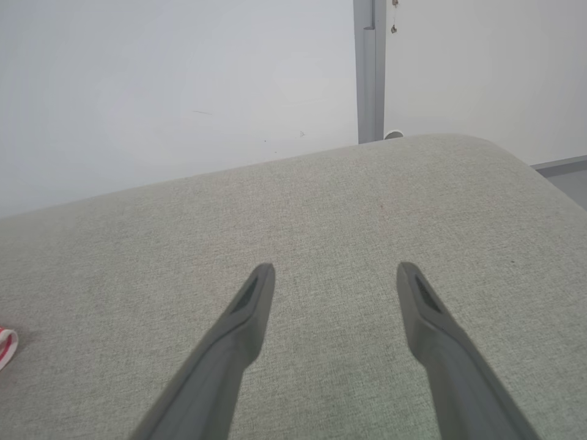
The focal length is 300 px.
[INFO] closer to viewer the point at [313, 359] vs the point at [160, 77]: point at [313, 359]
[INFO] distance from camera to the point at [335, 386] (cm): 17.0
[INFO] the point at [306, 128] camera depth (cm): 53.3
[INFO] the point at [194, 202] z distance from camera (cm): 32.8
[INFO] depth to the point at [232, 88] (cm): 47.9
[INFO] the point at [34, 194] camera range (cm): 53.8
[INFO] spatial distance the point at [160, 77] to the point at [313, 359] (cm): 44.9
[INFO] real distance the point at [34, 194] to the point at [306, 128] (cm): 46.5
